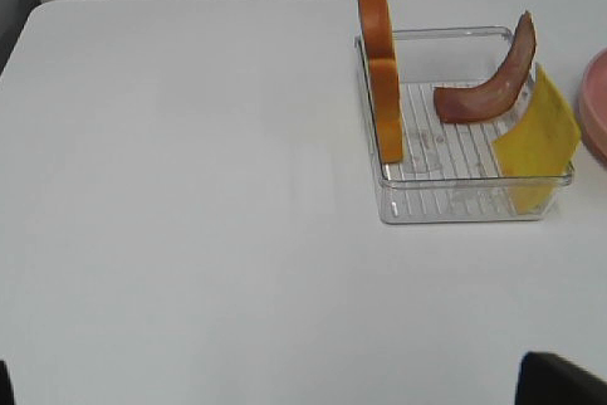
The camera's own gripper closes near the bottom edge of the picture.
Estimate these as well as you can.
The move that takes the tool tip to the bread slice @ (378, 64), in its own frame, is 3 inches right, 1 inch up and 14 inches forward.
